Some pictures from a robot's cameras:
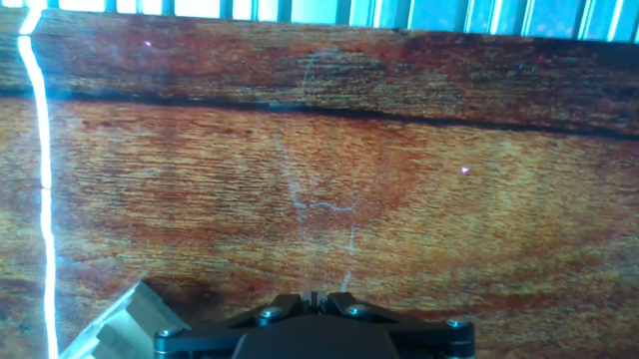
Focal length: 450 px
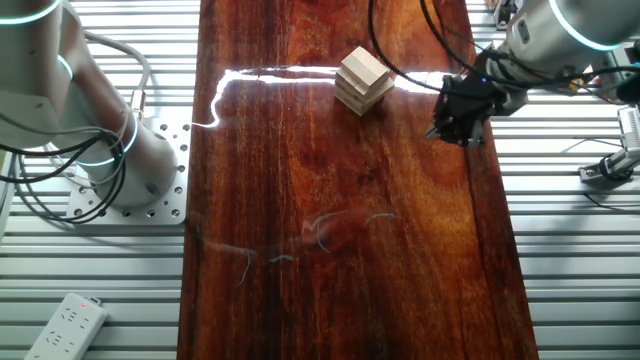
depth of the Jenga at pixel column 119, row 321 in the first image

310 mm

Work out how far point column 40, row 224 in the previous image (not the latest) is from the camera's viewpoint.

357 mm

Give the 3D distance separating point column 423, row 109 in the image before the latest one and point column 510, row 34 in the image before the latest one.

75 mm

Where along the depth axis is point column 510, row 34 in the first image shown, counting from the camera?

308 mm

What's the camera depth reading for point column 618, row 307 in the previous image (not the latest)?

362 mm

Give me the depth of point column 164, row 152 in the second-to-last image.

338 mm

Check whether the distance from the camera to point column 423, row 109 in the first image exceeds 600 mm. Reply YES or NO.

NO

